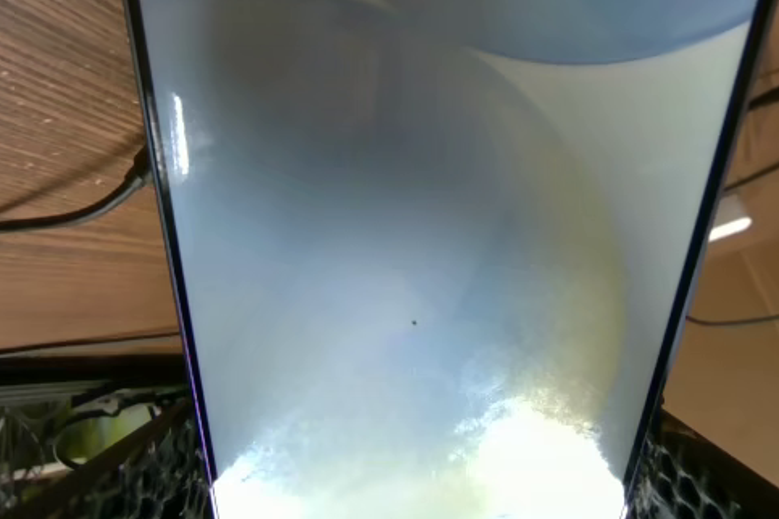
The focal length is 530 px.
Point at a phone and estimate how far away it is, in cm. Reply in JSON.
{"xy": [444, 121], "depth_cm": 6.8}
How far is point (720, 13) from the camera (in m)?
0.062
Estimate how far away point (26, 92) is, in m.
0.141
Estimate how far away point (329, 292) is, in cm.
7.7
